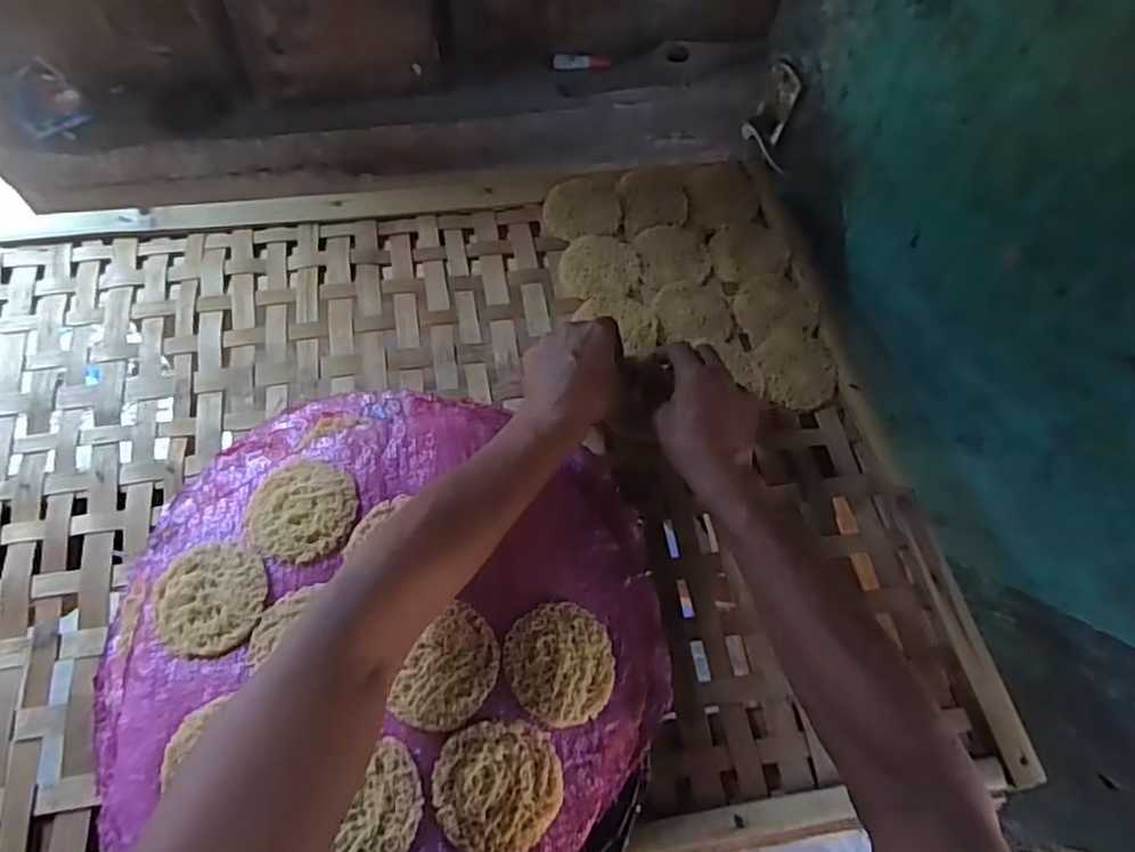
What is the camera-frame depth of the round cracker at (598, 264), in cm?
68.3
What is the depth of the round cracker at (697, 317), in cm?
66.4
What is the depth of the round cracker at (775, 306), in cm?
66.8
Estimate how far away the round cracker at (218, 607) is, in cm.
47.5
